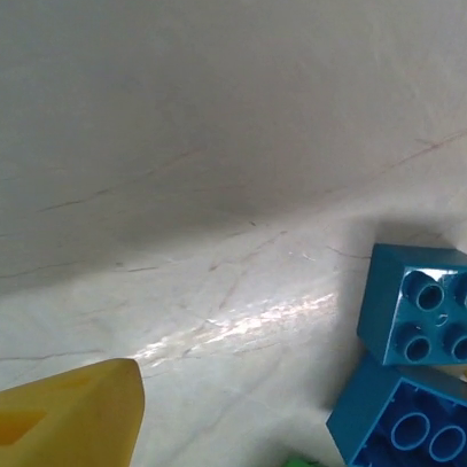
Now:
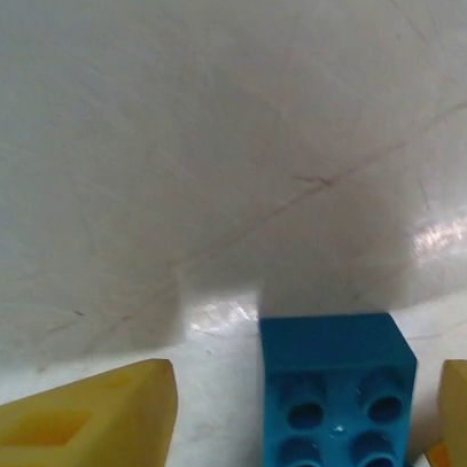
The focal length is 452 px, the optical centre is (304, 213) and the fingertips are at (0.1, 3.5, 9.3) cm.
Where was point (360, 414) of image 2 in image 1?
[459, 304]
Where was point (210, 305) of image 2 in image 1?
[343, 228]
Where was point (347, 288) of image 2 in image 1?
[433, 227]
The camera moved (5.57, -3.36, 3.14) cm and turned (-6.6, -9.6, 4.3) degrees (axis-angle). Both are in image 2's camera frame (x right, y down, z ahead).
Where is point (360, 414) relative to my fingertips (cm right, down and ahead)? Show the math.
Same point in image 1: (459, 304)
Lens distortion: small
Without the rotation = (459, 304) rotated by (6.6, 9.6, -4.3) degrees = (551, 240)
Parallax in x = 551 - 360 = 191 px
Pixels from centre = 551 - 304 = 247 px
Depth = (focal length · move right - pixels from centre · move ahead) / parallax = (452 · 5.57 - 247 · 3.14) / 191 = (2517.64 - 775.58) / 191 = 1742.06 / 191 = 9.1 cm
Right of the camera = (x - centre x) · depth / focal length = (360 - 304) · 9.1 / 452 = 1.1 cm
Down from the camera = (y - centre y) · depth / focal length = (414 - 213) · 9.1 / 452 = 4.0 cm
From the fingertips = (right, down, depth) - fingertips = (1.1, 4.0, 9.1) - (0.1, 3.5, 9.3) = (1.0, 0.5, -0.2) cm
Would the fingertips close on that exact spot? yes
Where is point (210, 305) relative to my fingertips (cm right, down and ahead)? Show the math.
Same point in image 1: (343, 228)
Lens distortion: small
Without the rotation = (343, 228) rotated by (6.6, 9.6, -4.3) degrees = (420, 169)
Parallax in x = 420 - 210 = 210 px
Pixels from centre = 420 - 304 = 116 px
Depth = (focal length · move right - pixels from centre · move ahead) / parallax = (452 · 5.57 - 116 · 3.14) / 210 = (2517.64 - 364.24) / 210 = 2153.4 / 210 = 10.3 cm
Right of the camera = (x - centre x) · depth / focal length = (210 - 304) · 10.3 / 452 = -2.1 cm
Down from the camera = (y - centre y) · depth / focal length = (305 - 213) · 10.3 / 452 = 2.1 cm
From the fingertips = (right, down, depth) - fingertips = (-2.1, 2.1, 10.3) - (0.1, 3.5, 9.3) = (-2.2, -1.4, 1.0) cm
Would the fingertips close on that exact spot? no
